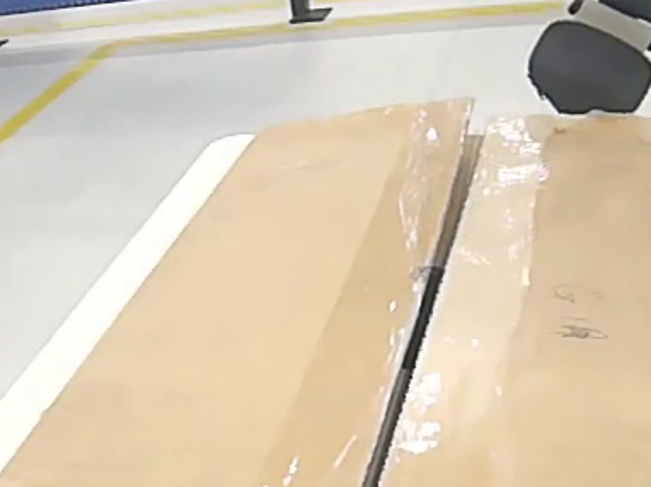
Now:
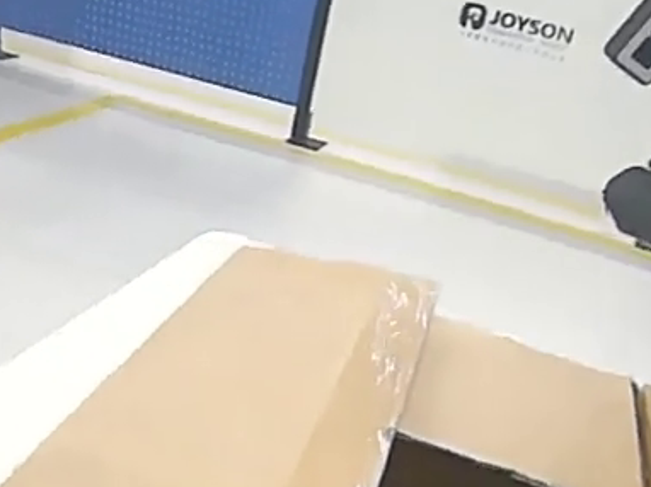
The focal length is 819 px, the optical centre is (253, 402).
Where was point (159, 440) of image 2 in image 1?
[161, 349]
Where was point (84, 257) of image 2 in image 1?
[130, 211]
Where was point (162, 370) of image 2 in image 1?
[154, 280]
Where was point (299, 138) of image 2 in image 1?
[301, 14]
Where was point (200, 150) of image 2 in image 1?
[208, 65]
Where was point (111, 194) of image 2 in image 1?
[136, 141]
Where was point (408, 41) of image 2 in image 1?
out of view
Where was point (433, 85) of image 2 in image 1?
out of view
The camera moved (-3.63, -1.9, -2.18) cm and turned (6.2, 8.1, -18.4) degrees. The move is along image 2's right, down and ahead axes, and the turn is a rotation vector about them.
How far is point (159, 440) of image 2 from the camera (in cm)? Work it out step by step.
Match in image 1: (161, 349)
Lens distortion: small
With the camera's turn undone = (161, 349) rotated by (-6.2, -8.1, 18.4) degrees = (51, 390)
Shift in x = 51 - 159 = -108 px
Pixels from centre = 51 - 253 = -202 px
Depth = (focal length * move right - pixels from centre * move ahead) / shift = (819 * (-3.63) - (-202) * (-2.18)) / (-108) = (-2972.97 - 440.36) / (-108) = -3413.33 / (-108) = 31.6 cm
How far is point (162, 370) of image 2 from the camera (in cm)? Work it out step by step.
Match in image 1: (154, 280)
Lens distortion: small
With the camera's turn undone = (154, 280) rotated by (-6.2, -8.1, 18.4) degrees = (68, 322)
Shift in x = 68 - 162 = -94 px
Pixels from centre = 68 - 253 = -185 px
Depth = (focal length * move right - pixels from centre * move ahead) / shift = (819 * (-3.63) - (-185) * (-2.18)) / (-94) = (-2972.97 - 403.3) / (-94) = -3376.27 / (-94) = 35.9 cm
